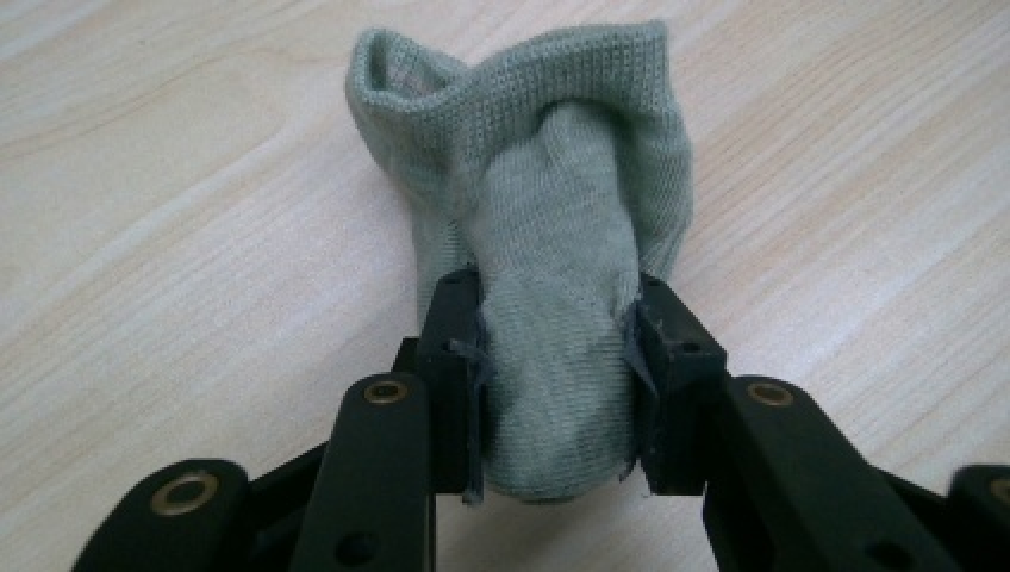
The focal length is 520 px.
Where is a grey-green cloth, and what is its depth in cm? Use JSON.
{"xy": [532, 148], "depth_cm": 9.7}
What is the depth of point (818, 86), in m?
0.133
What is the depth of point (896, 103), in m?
0.131
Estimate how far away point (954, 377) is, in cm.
11.7
